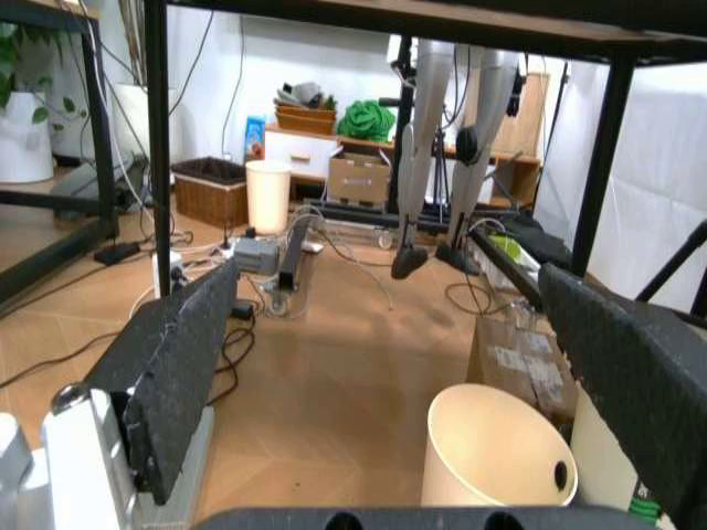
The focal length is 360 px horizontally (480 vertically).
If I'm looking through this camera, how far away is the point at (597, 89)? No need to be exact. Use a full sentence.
In camera coordinates, the point at (597, 89) has a depth of 72in.
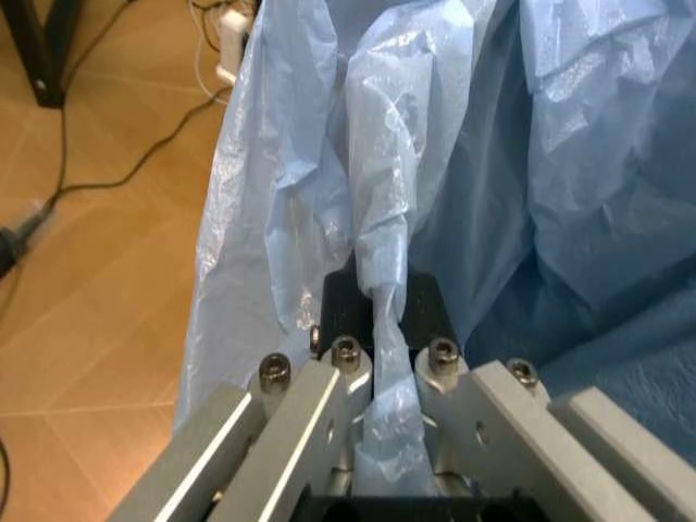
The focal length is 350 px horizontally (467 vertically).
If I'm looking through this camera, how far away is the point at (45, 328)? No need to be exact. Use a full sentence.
In camera coordinates, the point at (45, 328) has a depth of 29in.
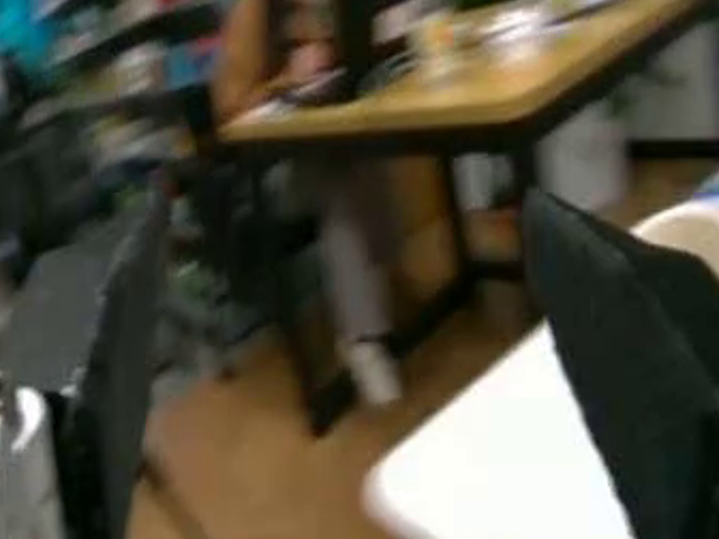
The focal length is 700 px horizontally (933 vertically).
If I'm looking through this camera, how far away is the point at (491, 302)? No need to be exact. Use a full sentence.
In camera coordinates, the point at (491, 302) has a depth of 95in.
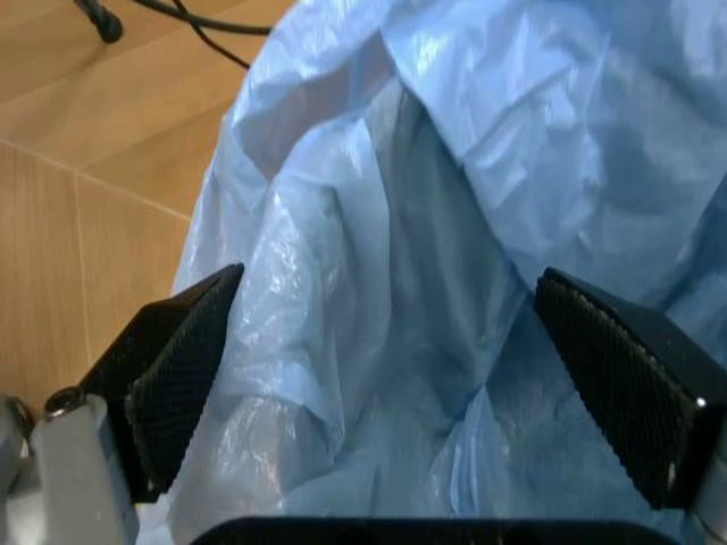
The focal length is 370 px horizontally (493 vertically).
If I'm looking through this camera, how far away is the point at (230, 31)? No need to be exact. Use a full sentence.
In camera coordinates, the point at (230, 31) has a depth of 20in.
